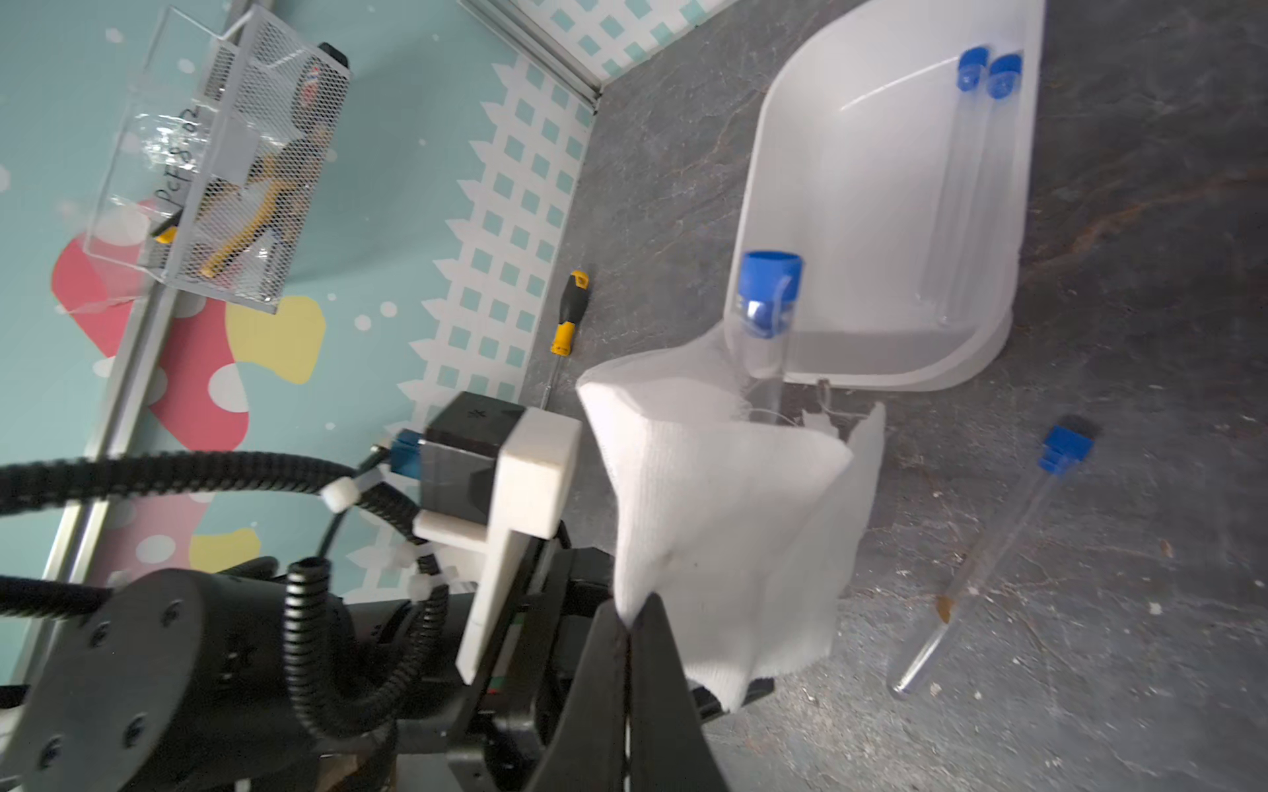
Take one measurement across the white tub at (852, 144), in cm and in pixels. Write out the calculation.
Physical size ≈ 17.5 cm
Edge pixels: (748, 175), (1025, 201)
Size in the image = √((1025 − 748)² + (201 − 175)²) = 278 px
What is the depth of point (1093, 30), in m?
0.258
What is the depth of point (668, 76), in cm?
58.7
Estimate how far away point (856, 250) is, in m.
0.332
